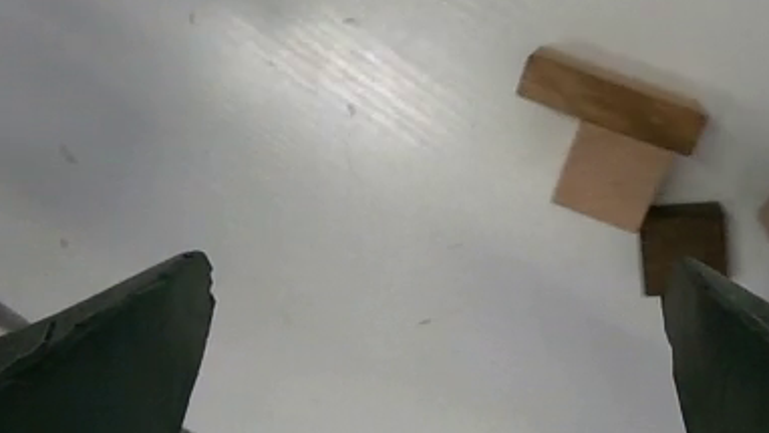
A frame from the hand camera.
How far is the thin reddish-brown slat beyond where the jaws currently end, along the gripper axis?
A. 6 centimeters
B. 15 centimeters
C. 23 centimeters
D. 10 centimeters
D.
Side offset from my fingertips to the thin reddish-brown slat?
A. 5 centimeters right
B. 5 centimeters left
A.
